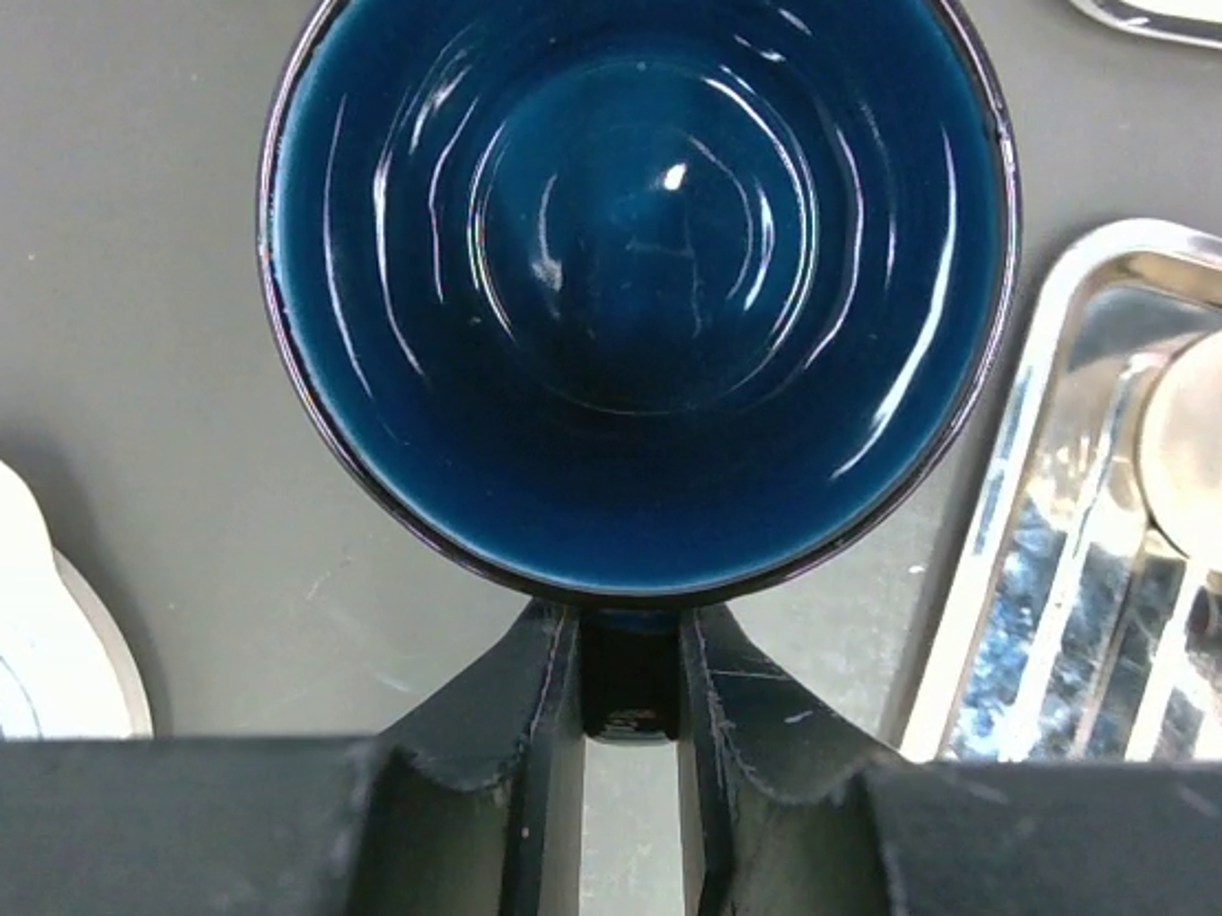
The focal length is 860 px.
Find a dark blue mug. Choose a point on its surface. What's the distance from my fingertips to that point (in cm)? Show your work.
Where the fingertips would meet: pixel (633, 592), depth ≈ 14.9 cm
Dark blue mug: pixel (639, 271), depth ≈ 14.4 cm
Ahead = object depth - fingertip depth = 14.4 - 14.9 = -0.5 cm
Right of the fingertips ≈ 0.1 cm
Down from the fingertips ≈ -5.4 cm
Straight-line distance = √(ahead² + right² + down²) = √((-0.5)² + 0.1² + (-5.4)²) = 5.4 cm
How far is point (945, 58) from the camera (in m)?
0.107
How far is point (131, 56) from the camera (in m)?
0.291
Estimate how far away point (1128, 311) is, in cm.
29.6
